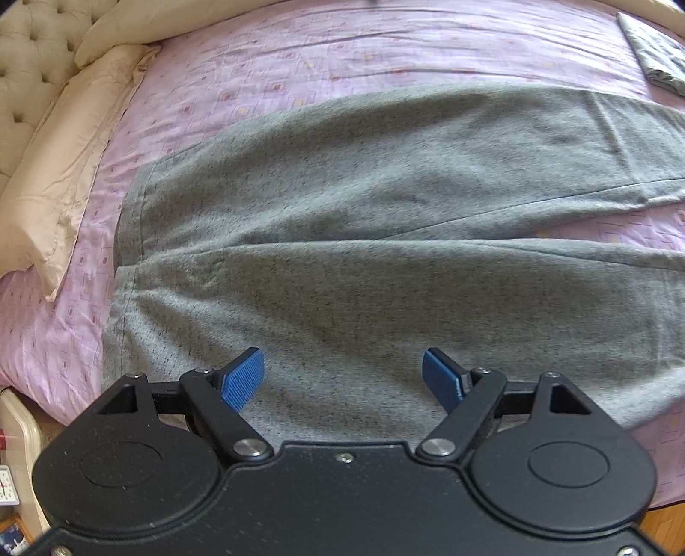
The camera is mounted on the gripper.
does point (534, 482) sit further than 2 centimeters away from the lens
yes
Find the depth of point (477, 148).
I'd say 27 centimeters.
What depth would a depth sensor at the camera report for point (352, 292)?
The depth is 24 centimeters.
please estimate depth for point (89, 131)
Estimated at 46 centimeters.
